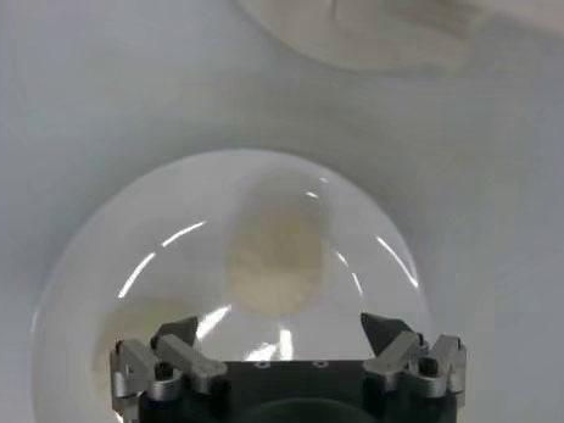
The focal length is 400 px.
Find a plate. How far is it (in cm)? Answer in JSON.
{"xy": [145, 273], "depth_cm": 30.1}
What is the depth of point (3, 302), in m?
0.286
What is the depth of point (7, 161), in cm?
28.5
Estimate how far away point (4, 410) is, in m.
0.288
